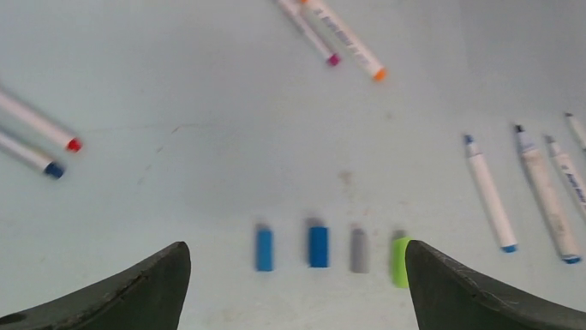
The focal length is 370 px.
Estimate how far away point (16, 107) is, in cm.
24.4
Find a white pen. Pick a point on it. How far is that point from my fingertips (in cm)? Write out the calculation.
Where the fingertips would meet: at (298, 250), depth ≈ 14.9 cm
White pen: at (532, 158), depth ≈ 34.5 cm
Forward = object depth − fingertip depth = 34.5 − 14.9 = 19.6 cm
Right of the fingertips ≈ 21.8 cm
Down from the fingertips ≈ -6.3 cm
Total distance = √(forward² + right² + down²) = √(19.6² + 21.8² + (-6.3)²) = 30.0 cm
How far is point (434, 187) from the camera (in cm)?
32.5
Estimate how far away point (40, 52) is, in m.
0.26
